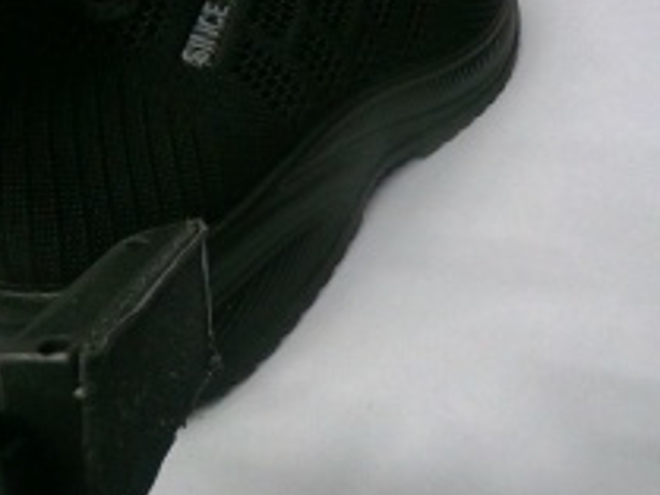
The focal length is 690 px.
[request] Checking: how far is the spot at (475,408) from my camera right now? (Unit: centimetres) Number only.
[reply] 15.5
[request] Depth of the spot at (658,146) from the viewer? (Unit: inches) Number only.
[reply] 8.5
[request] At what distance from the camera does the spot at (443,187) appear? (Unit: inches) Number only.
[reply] 8.6
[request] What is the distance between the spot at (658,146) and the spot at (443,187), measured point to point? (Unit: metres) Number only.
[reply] 0.072
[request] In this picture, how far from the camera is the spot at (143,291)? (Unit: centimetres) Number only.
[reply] 7.9
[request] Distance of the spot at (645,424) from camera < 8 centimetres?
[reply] Nope
